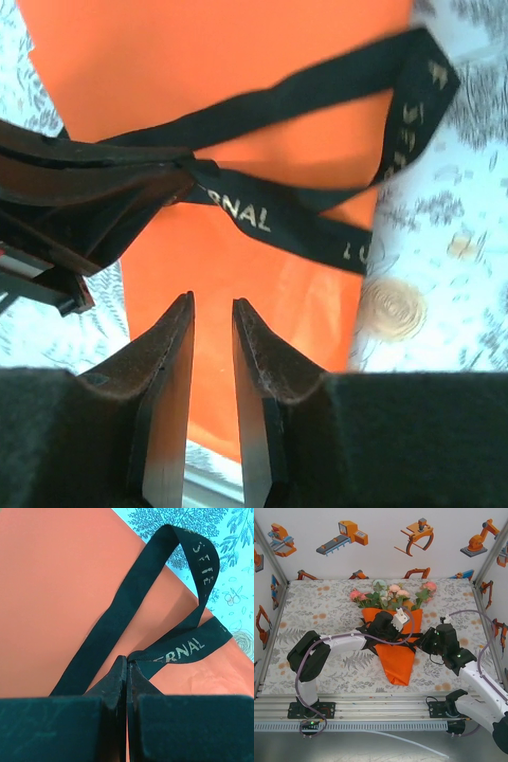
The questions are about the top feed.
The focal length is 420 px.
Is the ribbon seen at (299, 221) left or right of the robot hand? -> Right.
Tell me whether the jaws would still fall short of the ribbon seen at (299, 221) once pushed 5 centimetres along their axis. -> Yes.
